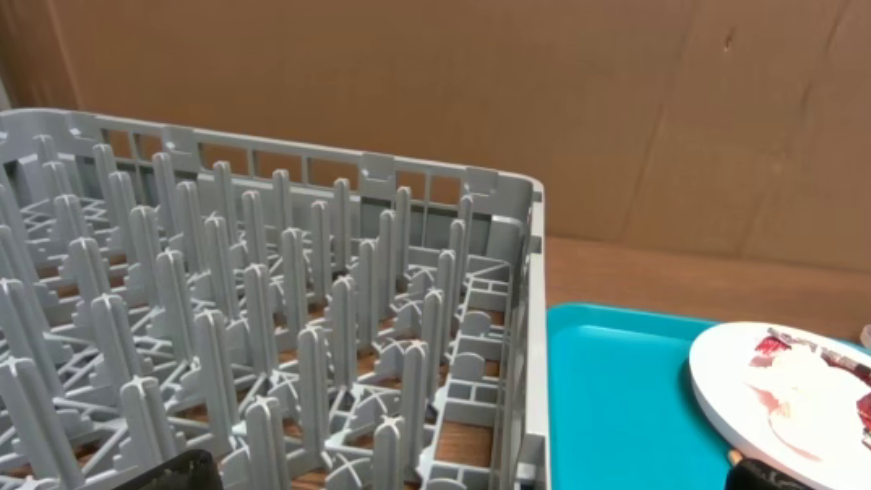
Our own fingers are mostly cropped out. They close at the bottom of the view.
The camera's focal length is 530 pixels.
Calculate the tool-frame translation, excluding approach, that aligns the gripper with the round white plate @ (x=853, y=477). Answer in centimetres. Move the gripper 23.5 cm to the right and 17.2 cm down.
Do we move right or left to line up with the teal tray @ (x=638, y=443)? I'm going with right.
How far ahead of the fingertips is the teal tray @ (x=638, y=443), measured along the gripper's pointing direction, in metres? Something like 0.190 m.
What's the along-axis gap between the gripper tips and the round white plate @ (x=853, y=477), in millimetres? It's 170 mm.
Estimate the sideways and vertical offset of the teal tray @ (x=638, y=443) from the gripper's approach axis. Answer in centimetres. The alignment correction needed for the teal tray @ (x=638, y=443) in the tool frame is 10.5 cm to the right and 16.2 cm down.
